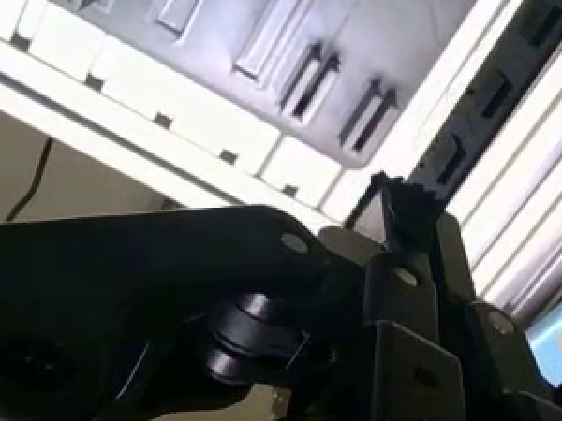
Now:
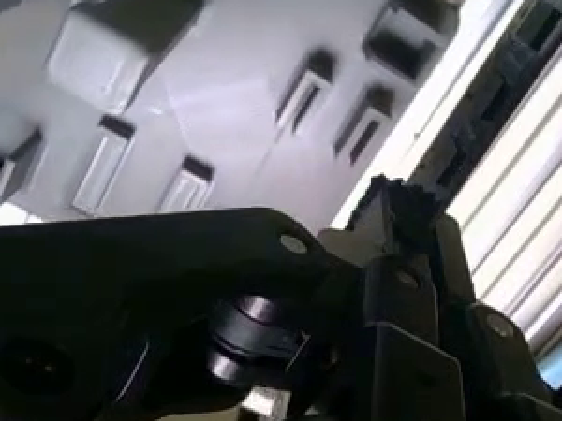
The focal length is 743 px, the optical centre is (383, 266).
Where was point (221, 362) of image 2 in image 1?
on the gripper
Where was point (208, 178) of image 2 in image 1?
out of view
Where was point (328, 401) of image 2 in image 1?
on the gripper
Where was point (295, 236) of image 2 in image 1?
on the gripper
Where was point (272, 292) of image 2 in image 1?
on the gripper
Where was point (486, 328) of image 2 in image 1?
on the gripper
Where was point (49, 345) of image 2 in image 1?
on the gripper
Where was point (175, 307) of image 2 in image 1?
on the gripper
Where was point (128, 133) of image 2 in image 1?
out of view
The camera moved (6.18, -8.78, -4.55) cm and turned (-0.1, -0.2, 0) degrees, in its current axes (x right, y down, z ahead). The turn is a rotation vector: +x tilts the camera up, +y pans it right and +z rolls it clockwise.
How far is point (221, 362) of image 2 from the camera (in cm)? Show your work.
Same point in image 1: it moves with the camera, so can't triangulate
Estimated depth ≈ 10.4 cm
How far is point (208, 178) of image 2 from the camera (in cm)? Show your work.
Same point in image 1: out of view, so can't triangulate
Estimated depth ≈ 41.0 cm
